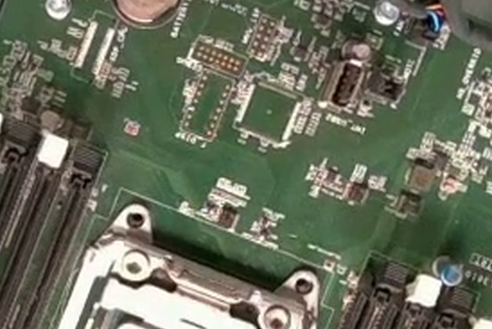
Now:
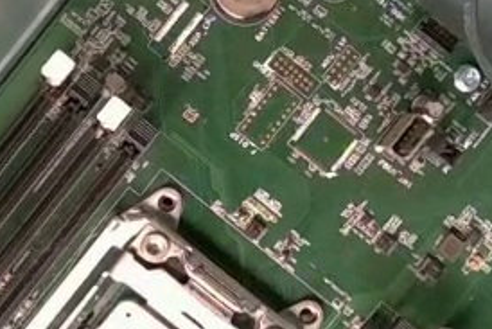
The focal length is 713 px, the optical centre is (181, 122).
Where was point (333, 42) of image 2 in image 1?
[247, 16]
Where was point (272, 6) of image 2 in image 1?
[176, 0]
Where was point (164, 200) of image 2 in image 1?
[132, 217]
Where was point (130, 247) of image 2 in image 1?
[112, 272]
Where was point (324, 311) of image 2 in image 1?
[318, 277]
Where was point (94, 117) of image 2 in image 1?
[37, 160]
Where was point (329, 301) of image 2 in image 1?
[320, 265]
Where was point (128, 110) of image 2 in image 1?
[66, 143]
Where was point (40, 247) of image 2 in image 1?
[28, 298]
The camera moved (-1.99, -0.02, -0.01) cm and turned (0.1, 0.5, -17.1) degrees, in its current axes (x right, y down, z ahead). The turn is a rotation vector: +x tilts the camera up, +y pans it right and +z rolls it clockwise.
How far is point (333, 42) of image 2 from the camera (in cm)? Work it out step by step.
Match in image 1: (247, 16)
Lens distortion: small
With the camera's turn undone = (247, 16) rotated by (-0.1, -0.5, 17.1) degrees = (269, 40)
Disparity in x = 269 - 333 = -64 px
Pixels from centre = 269 - 181 = 88 px
Depth = (focal length * move right - pixels from centre * move ahead) / disparity = (713 * (-1.99) - 88 * (-0.01)) / (-64) = (-1418.87 - (-0.88)) / (-64) = -1417.99 / (-64) = 22.2 cm
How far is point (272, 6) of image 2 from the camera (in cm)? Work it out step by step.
Match in image 1: (176, 0)
Lens distortion: small
With the camera's turn undone = (176, 0) rotated by (-0.1, -0.5, 17.1) degrees = (206, 4)
Disparity in x = 206 - 272 = -66 px
Pixels from centre = 206 - 181 = 25 px
Depth = (focal length * move right - pixels from centre * move ahead) / disparity = (713 * (-1.99) - 25 * (-0.01)) / (-66) = (-1418.87 - (-0.25)) / (-66) = -1418.62 / (-66) = 21.5 cm
